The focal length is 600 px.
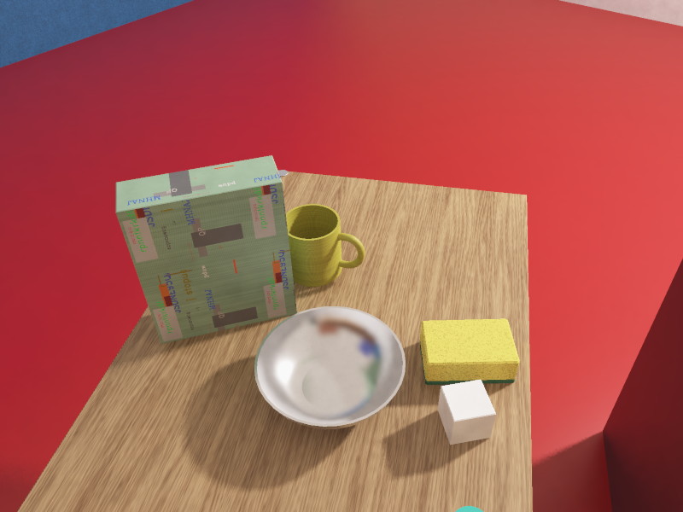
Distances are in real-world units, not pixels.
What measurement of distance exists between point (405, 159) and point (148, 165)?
95.7 cm

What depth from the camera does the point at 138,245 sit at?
2.135 ft

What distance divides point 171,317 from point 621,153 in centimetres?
197.2

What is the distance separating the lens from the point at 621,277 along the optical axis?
5.602ft

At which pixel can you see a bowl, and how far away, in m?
(329, 367), 0.715 m

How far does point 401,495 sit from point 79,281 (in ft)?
4.731

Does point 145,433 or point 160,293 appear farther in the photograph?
point 160,293

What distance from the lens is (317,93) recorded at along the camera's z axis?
8.642 ft

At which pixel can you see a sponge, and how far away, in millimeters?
(468, 352), 682 millimeters

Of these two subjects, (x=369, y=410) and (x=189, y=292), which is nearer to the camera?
(x=369, y=410)

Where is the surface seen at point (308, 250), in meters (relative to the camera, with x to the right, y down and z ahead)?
(-0.043, -0.007, 0.781)

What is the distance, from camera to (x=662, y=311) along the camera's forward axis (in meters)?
1.060

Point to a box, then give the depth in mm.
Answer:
(209, 247), 679 mm

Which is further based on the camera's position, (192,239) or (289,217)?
(289,217)

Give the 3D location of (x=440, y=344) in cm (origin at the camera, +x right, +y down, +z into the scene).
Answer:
(11.4, 10.2, 69.1)

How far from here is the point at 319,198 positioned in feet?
3.220

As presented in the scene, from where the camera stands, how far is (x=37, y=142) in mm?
2385

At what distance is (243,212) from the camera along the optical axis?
2.171 feet

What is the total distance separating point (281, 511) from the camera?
588 millimetres

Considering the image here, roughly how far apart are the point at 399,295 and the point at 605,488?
0.770 metres

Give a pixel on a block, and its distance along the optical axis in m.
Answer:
(466, 411), 0.616 m
